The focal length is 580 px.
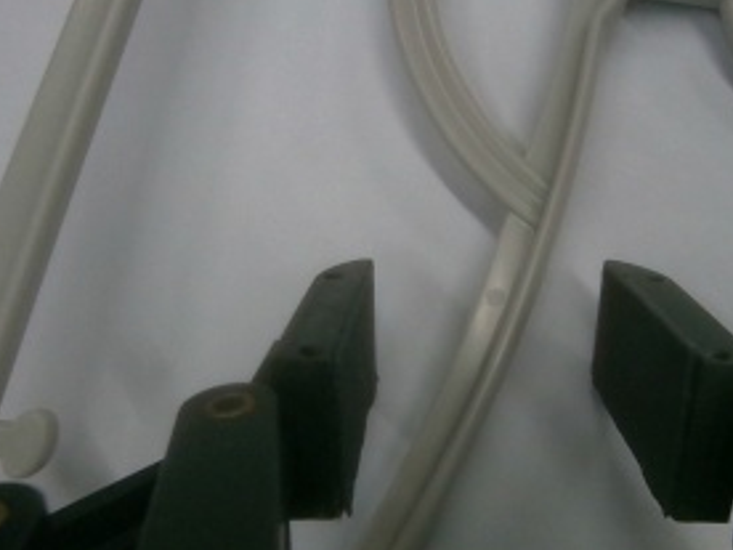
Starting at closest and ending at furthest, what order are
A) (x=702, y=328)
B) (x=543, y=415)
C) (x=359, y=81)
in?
(x=702, y=328)
(x=543, y=415)
(x=359, y=81)

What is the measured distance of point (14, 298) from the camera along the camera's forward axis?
99 mm

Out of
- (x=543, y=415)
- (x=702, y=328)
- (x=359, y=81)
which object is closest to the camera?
(x=702, y=328)

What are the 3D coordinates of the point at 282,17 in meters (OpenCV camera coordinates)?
(-0.019, -0.059, 0.133)

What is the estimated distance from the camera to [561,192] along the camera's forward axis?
0.352 ft

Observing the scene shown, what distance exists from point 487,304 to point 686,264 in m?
0.04

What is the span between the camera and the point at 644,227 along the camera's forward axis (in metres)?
0.11

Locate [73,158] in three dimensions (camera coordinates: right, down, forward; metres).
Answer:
(-0.050, -0.020, 0.106)

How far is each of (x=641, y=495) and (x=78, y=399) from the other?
0.11m

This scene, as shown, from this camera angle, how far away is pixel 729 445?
6.4 centimetres

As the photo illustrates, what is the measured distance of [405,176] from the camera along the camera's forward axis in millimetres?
119

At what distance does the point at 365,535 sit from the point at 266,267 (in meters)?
0.05

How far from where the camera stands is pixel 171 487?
55 millimetres

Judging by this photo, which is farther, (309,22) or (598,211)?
(309,22)

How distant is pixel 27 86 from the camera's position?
13.9cm

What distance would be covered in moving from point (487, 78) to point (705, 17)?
50mm

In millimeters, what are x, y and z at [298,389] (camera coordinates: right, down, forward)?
(-8, 13, 69)

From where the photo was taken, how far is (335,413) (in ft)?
0.23

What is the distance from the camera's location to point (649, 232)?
10.8 centimetres

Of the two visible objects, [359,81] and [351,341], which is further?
[359,81]

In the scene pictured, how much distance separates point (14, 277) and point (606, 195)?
10.6cm

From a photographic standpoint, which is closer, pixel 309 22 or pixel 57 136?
pixel 57 136

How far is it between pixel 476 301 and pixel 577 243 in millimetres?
23
